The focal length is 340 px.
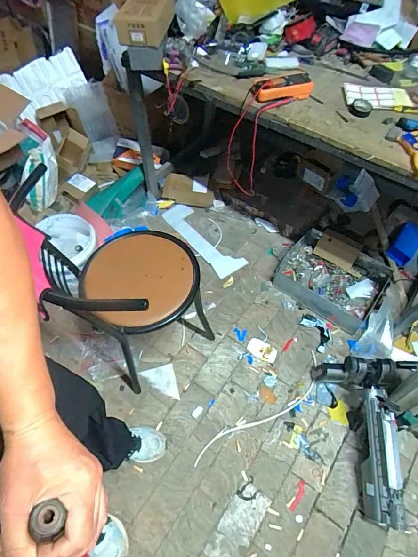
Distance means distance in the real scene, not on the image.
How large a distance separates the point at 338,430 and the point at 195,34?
4.889ft

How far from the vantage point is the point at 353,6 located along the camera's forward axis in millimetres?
1152

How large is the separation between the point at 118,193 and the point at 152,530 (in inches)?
54.84

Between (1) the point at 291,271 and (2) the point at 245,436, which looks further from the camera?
(1) the point at 291,271

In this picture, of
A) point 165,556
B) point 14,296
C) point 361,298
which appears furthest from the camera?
point 361,298

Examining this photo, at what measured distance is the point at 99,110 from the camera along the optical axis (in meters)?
1.765

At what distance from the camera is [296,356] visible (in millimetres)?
1325

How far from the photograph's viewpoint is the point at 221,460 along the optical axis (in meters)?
1.133

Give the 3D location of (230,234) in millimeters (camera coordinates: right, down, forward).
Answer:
(108, -214, 1656)

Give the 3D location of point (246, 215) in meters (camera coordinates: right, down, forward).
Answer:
(0.189, -0.313, 1.675)

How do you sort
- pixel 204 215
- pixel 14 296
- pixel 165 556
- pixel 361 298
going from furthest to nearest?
pixel 204 215
pixel 361 298
pixel 165 556
pixel 14 296

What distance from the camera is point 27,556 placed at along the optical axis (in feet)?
0.945

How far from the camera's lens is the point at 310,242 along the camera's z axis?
1.551m

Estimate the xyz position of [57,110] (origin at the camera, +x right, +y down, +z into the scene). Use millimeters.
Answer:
(-755, -837, 1674)

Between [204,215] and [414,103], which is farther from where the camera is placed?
[204,215]

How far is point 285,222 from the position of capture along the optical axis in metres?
1.638

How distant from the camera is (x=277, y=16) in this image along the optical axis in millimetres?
1136

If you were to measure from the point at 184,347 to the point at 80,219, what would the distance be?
0.698m

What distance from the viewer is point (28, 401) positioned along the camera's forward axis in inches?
12.98

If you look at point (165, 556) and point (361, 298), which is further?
point (361, 298)

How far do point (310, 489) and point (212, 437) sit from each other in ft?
1.142

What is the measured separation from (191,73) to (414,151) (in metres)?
0.713

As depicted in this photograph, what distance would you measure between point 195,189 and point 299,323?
85.4cm
